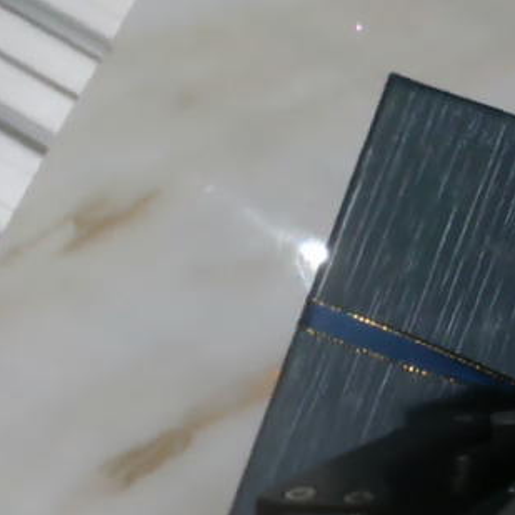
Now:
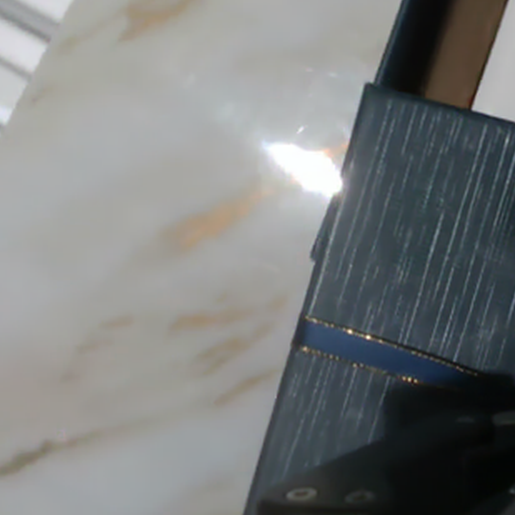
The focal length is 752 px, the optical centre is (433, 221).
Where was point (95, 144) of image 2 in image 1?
[32, 365]
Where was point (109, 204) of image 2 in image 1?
[43, 432]
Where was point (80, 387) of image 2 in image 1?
out of view
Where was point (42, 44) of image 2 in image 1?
out of view
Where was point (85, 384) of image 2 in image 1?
out of view
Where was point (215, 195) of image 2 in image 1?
[159, 422]
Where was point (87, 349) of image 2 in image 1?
out of view
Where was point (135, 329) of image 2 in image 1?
out of view
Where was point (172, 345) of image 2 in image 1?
out of view
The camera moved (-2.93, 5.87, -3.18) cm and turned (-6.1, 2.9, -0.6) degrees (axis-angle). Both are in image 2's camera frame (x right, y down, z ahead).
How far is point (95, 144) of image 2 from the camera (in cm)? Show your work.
Same point in image 1: (32, 365)
Lens distortion: small
With the camera's turn undone = (32, 365) rotated by (6.1, -2.9, 0.6) degrees = (-13, 282)
Parallax in y = 282 - 144 = 138 px
Pixels from centre = 282 - 221 = 61 px
Depth = (focal length * move down - pixels from centre * move ahead) / parallax = (752 * 5.87 - 61 * (-3.18)) / 138 = (4414.24 - (-193.98)) / 138 = 4608.22 / 138 = 33.4 cm
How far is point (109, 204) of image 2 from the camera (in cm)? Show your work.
Same point in image 1: (43, 432)
Lens distortion: small
With the camera's turn undone = (43, 432) rotated by (6.1, -2.9, 0.6) degrees = (2, 348)
Parallax in y = 348 - 204 = 144 px
Pixels from centre = 348 - 221 = 127 px
Depth = (focal length * move down - pixels from centre * move ahead) / parallax = (752 * 5.87 - 127 * (-3.18)) / 144 = (4414.24 - (-403.86)) / 144 = 4818.1 / 144 = 33.5 cm
